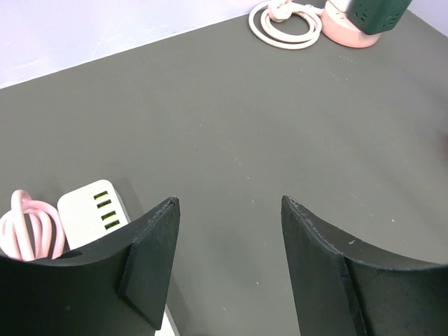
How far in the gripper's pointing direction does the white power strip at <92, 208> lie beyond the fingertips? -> Counting only the direction the gripper points, the white power strip at <92, 208> is ahead of the jaw tips by 2 inches.
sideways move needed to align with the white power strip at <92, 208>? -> The arm's lateral step to align the jaws with the white power strip at <92, 208> is 5 inches left.
